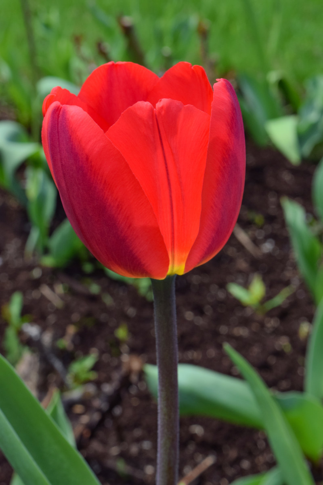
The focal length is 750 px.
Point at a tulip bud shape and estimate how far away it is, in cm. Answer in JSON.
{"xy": [148, 165], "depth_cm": 21.7}
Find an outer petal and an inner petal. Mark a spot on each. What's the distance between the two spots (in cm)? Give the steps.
Outer petal: at (221, 176), depth ≈ 21.9 cm
Inner petal: at (167, 166), depth ≈ 21.7 cm
Gap in the image plane ≈ 1.6 cm
Depth gap = 21.9 - 21.7 = 0.2 cm
Total distance = √(gap in the image plane² + depth gap²) = √(1.6² + 0.2²) = 1.6 cm
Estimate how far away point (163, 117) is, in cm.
21.0
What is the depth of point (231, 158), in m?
0.219
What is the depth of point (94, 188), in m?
0.212
